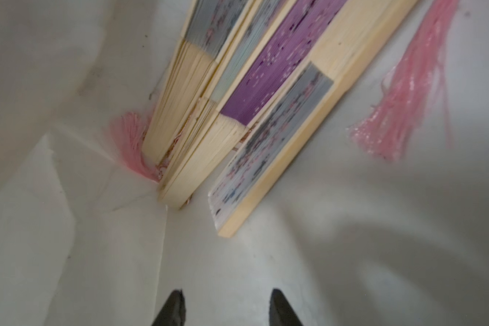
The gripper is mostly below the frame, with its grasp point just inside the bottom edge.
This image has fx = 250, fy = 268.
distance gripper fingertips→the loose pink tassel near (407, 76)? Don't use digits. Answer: eleven centimetres
